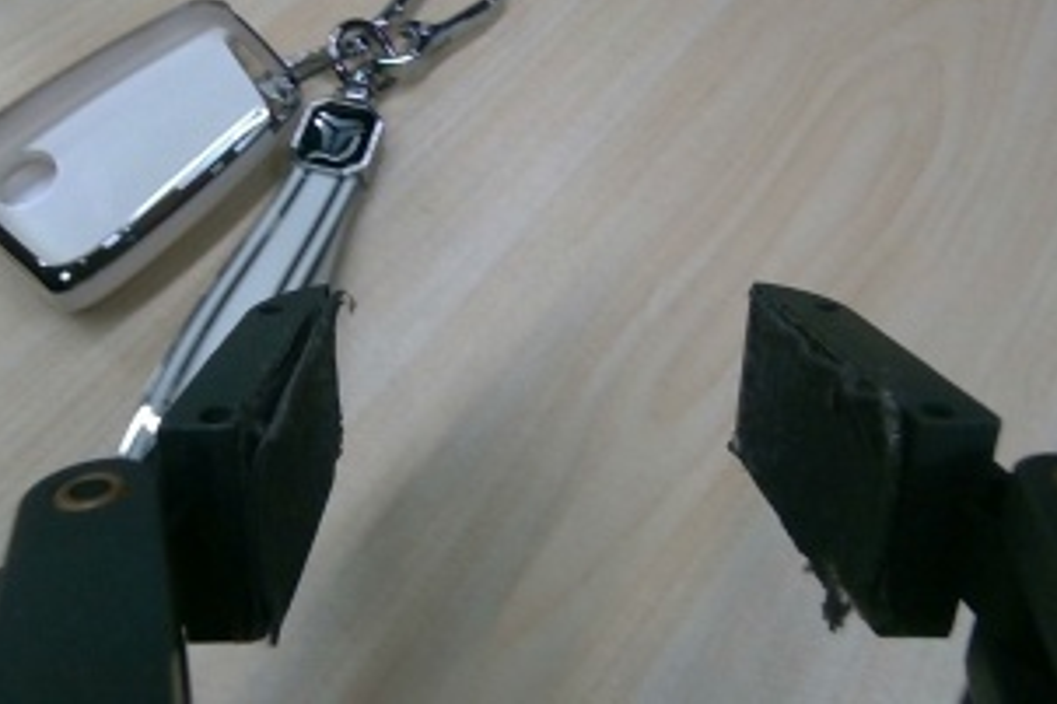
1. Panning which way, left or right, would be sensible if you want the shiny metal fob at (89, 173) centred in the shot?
left
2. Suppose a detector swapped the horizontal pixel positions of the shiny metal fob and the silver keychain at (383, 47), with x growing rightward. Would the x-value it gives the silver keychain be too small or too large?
too small
